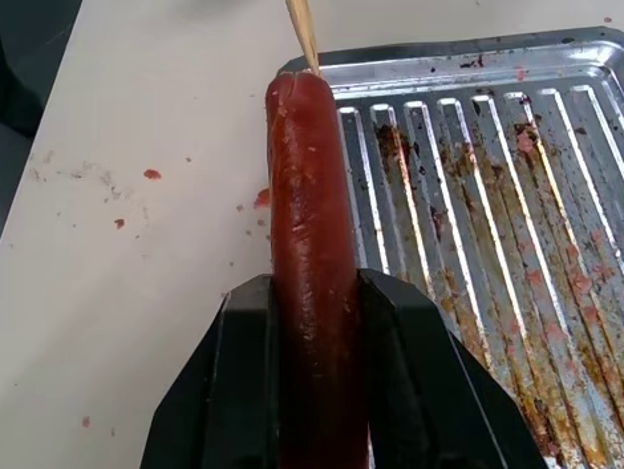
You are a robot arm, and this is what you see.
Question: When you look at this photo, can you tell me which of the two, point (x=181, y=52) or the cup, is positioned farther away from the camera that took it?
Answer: not found

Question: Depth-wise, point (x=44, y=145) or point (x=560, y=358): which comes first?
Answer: point (x=560, y=358)

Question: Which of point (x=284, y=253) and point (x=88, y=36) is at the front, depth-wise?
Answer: point (x=284, y=253)

